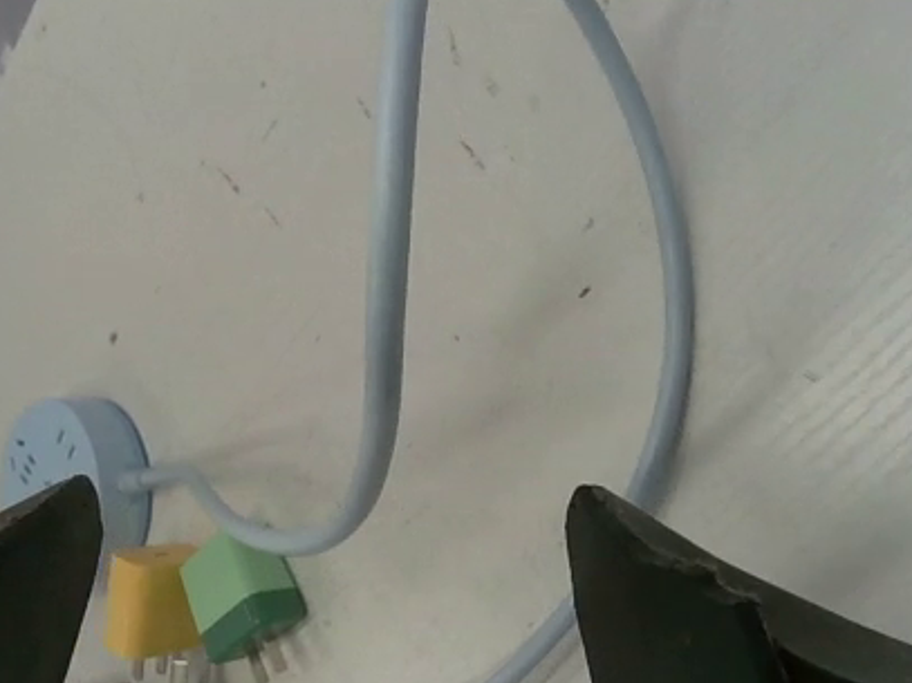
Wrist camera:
1. which way does the yellow plug move in the image to get to the round blue socket, up or down?
up
2. which way to slide the yellow plug so it lines up with the gripper, left or right in the photo?
right
3. Along the horizontal axis, does the gripper sit right of the round blue socket? True or false?
true
